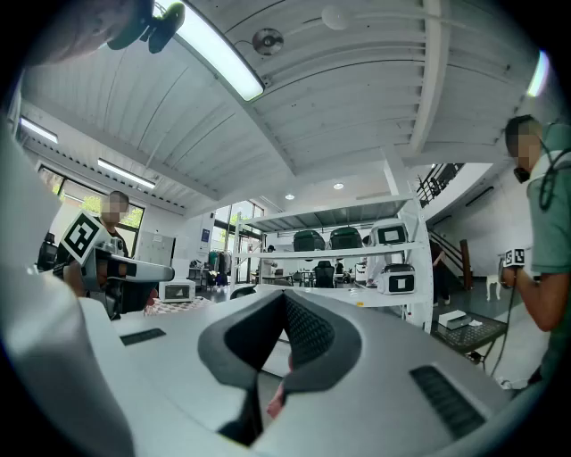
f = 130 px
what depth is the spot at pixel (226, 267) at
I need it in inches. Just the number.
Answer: 194.4
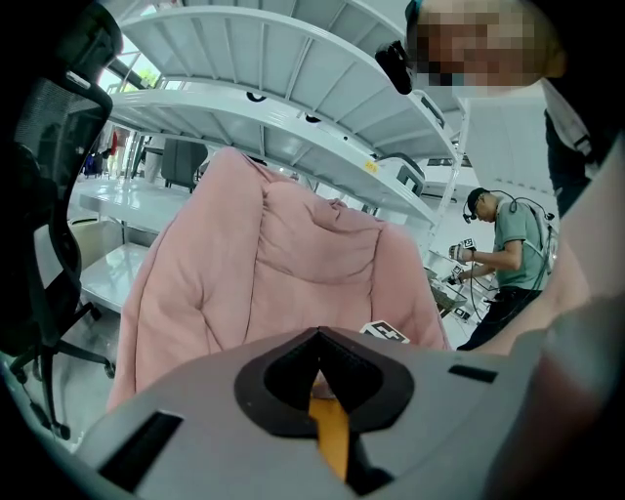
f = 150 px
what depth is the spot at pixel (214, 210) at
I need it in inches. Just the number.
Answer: 7.6
